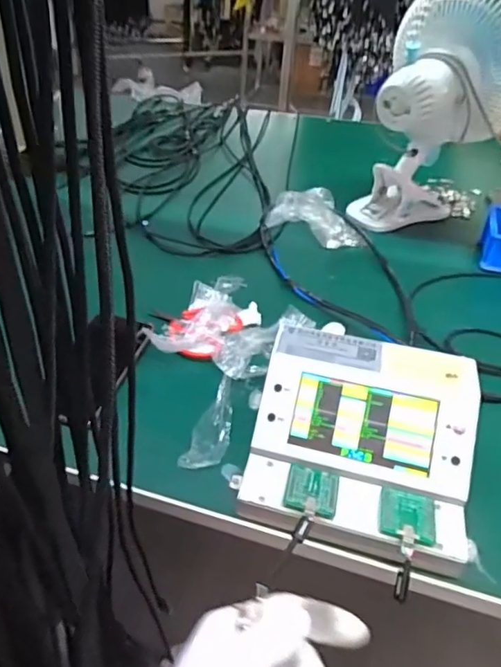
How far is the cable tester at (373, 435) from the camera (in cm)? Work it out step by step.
Opposite edges: (255, 418), (473, 471)
Real size ≈ 18.4 cm
Apparent size = √((473 − 255)² + (471 − 418)²) = 224 px
Focal length ≈ 540 px
Depth = focal length × real size ÷ apparent size = 540 × 18.4 ÷ 224 = 44.4 cm
